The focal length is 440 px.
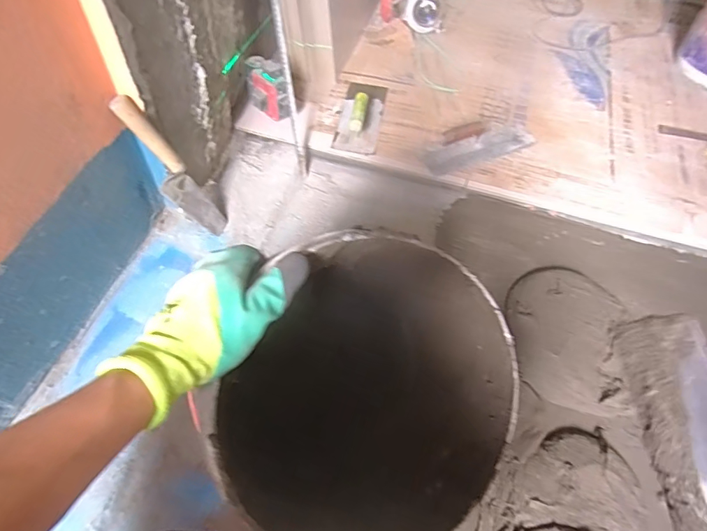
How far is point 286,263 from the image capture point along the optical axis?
365 mm

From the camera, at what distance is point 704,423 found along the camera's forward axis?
28.2cm

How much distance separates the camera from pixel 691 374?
0.934ft

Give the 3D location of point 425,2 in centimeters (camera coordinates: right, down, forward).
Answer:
(19.6, -72.1, 121.2)

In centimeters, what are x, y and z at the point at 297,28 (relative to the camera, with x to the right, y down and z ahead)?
(-13.3, -55.7, 104.3)

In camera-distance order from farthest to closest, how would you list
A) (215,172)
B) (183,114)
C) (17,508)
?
(215,172) > (183,114) > (17,508)

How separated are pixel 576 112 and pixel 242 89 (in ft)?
2.80

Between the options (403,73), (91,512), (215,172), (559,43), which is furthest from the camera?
(559,43)

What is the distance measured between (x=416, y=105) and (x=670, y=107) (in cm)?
66.7

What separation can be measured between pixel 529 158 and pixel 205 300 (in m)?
0.93

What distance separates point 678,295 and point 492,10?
97.7cm

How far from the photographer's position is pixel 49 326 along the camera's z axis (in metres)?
0.71

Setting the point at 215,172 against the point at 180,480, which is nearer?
the point at 180,480

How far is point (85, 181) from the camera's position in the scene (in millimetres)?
688

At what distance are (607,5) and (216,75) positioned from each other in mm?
1284

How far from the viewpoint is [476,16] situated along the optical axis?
1.31 m

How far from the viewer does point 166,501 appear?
0.67 metres

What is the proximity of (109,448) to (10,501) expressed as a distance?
0.183 ft

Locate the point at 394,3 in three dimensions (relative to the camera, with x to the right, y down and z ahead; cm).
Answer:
(11.4, -73.2, 123.5)

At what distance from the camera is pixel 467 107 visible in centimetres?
109.5

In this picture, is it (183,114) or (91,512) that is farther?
(183,114)

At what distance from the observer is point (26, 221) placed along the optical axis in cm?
61.2

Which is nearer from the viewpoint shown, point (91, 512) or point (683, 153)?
point (91, 512)
